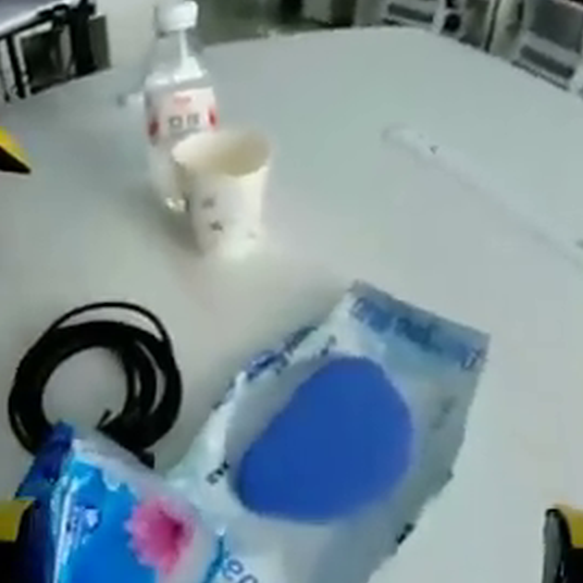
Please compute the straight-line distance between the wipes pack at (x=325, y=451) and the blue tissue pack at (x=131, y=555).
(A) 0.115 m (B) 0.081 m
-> A
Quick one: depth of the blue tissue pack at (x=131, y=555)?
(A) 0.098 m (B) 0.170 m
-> B
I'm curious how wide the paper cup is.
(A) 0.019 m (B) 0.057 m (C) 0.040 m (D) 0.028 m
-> B
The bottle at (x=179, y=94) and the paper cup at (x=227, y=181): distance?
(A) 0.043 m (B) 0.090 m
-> B
